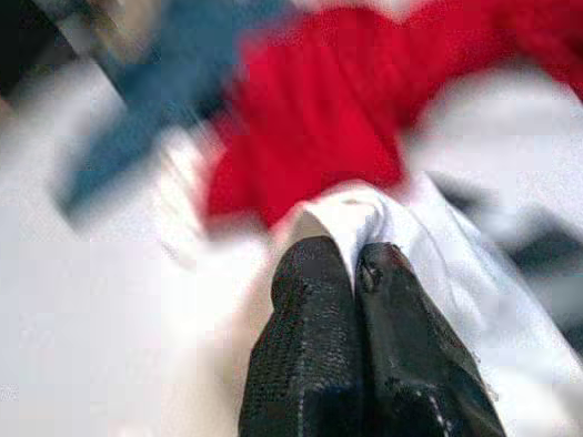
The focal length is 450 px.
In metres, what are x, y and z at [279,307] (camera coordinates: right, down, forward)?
(-0.002, 0.014, 0.070)

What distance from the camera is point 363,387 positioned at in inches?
2.38

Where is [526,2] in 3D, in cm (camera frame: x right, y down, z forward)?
(18.5, -17.0, 34.7)

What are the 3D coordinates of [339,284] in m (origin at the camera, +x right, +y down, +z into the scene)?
(0.008, 0.011, 0.072)

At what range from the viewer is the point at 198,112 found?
0.45m

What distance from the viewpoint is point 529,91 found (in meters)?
0.33

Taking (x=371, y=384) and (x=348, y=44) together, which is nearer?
(x=371, y=384)

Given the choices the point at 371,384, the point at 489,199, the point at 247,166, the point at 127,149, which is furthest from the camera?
the point at 127,149

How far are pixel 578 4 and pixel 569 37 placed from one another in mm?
28

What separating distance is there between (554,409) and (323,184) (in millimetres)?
188

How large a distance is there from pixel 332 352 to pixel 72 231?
0.49 metres

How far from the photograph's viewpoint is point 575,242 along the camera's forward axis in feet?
0.76

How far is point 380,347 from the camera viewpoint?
0.06m

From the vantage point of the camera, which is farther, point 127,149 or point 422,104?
point 127,149

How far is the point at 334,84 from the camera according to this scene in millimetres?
362

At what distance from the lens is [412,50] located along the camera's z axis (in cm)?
38.0

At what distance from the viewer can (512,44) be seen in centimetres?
34.5

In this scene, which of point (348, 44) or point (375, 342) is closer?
point (375, 342)

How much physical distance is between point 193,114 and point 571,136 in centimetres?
33.3

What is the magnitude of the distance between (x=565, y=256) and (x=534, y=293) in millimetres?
29

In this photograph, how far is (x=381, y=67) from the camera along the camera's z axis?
37.4 cm

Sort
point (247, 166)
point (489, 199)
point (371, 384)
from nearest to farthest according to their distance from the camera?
point (371, 384)
point (489, 199)
point (247, 166)

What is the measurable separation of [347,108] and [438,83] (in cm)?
7.9
